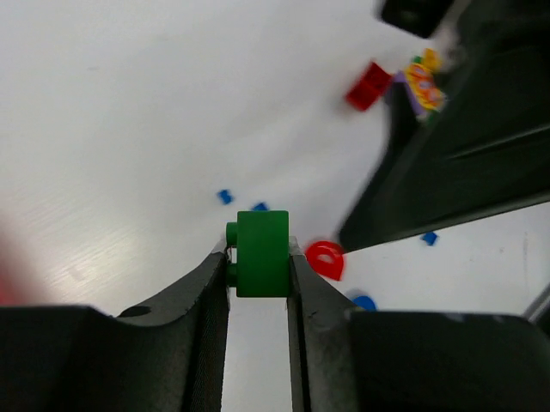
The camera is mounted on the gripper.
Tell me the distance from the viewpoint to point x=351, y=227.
0.210 m

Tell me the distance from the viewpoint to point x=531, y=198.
0.115 m

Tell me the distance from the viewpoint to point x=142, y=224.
0.343 m

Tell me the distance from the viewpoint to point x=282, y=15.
0.417 m

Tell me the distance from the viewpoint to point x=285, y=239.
0.134 m

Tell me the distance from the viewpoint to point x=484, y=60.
0.122 m

